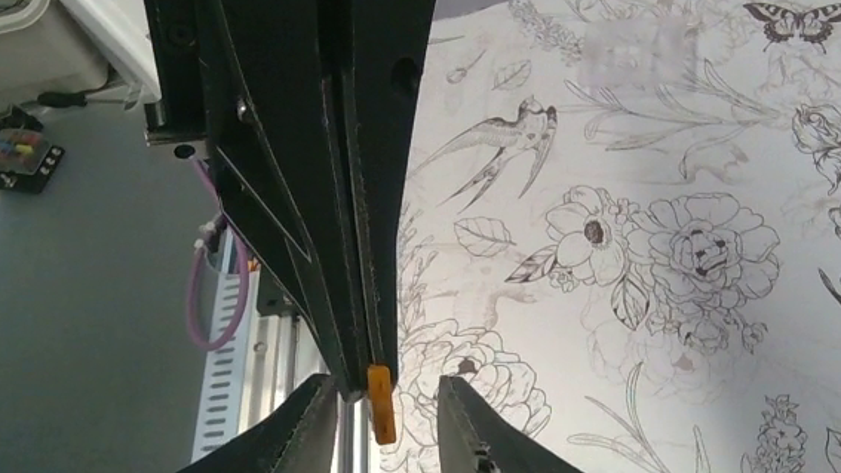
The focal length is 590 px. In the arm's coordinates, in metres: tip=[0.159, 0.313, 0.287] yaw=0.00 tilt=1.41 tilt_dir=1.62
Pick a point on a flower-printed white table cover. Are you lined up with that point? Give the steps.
Flower-printed white table cover: at (632, 260)
Going straight down, the gripper lands at: (372, 386)
Gap right in the image ≈ 0.125 m
Gap up in the image ≈ 0.209 m
Image right, in the arm's axes = (cos(yaw), sin(yaw)) = (cos(0.00), sin(0.00)) = (1.000, 0.000)
Image up, in the arm's axes = (-sin(yaw), cos(yaw)) = (0.000, 1.000)
Move = gap right × image right + gap up × image up = 0.125 × (1.000, 0.000) + 0.209 × (0.000, 1.000) = (0.125, 0.209) m
Target = tip + move = (0.159, 0.313) + (0.125, 0.209) = (0.284, 0.522) m
Distance to move = √(0.125² + 0.209²) = 0.244 m
Lined up (within 0.02 m)? 0.244 ≥ 0.02, so no
